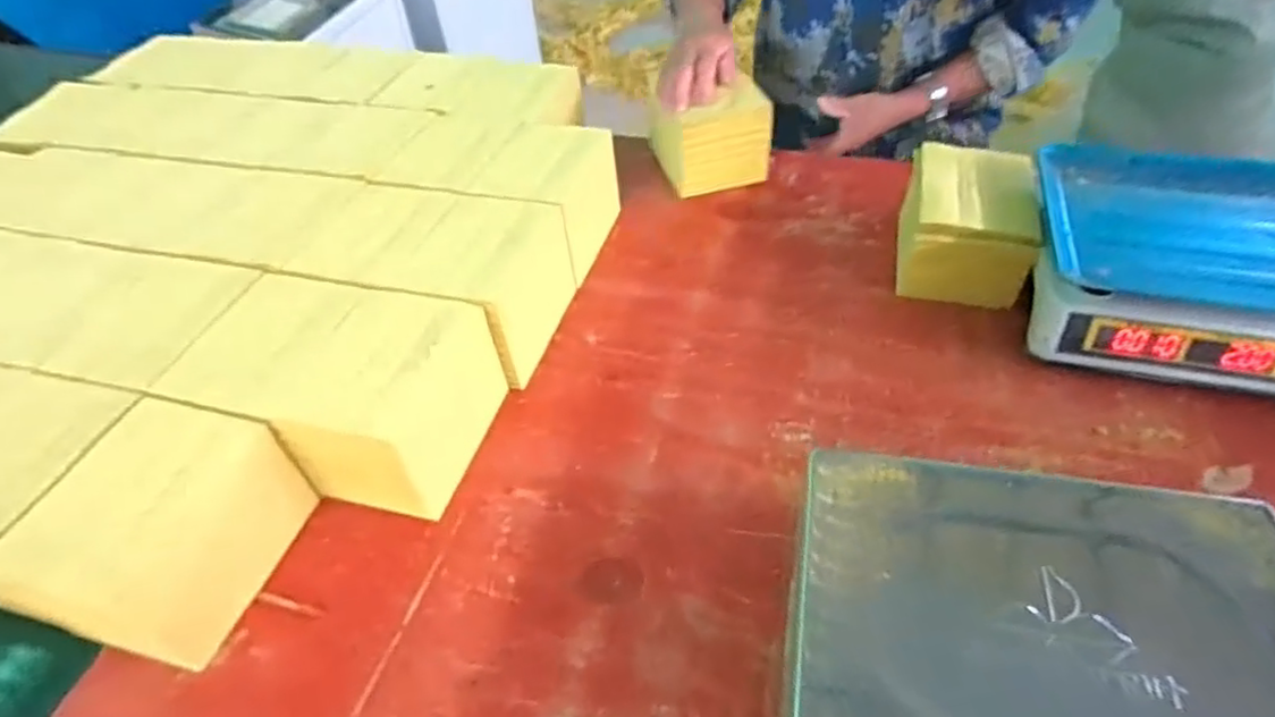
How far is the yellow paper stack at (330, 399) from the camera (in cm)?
65.7
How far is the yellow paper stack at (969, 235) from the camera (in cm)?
77.6
